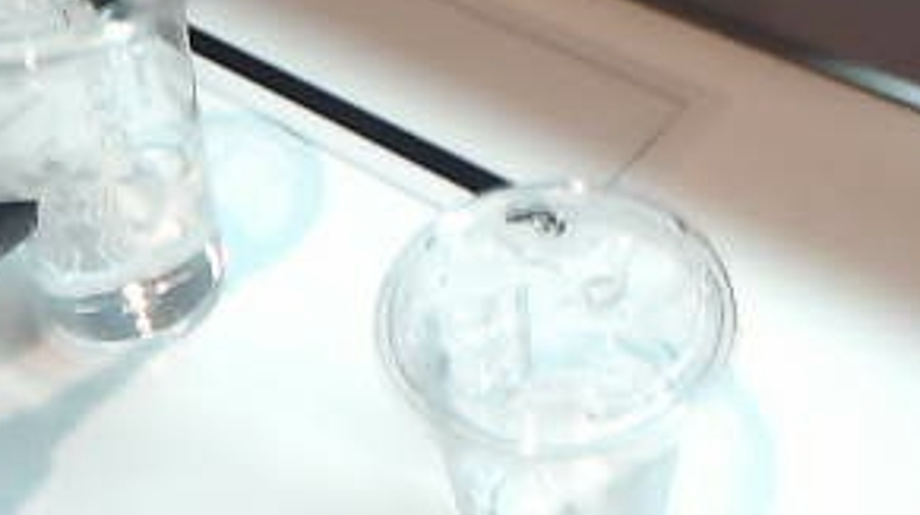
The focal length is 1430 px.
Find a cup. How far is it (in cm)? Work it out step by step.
Location: (558, 317)
Edge pixels: (378, 317), (682, 425)
Size in pixels = sqrt((682 - 378)**2 + (425 - 317)**2) = 323 px
Real size ~ 8.4 cm
Depth = focal length * real size / size in pixels = 1430 * 8.4 / 323 = 37.2 cm
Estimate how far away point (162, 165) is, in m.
0.472
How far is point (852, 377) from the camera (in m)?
0.489
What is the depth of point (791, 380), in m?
0.489
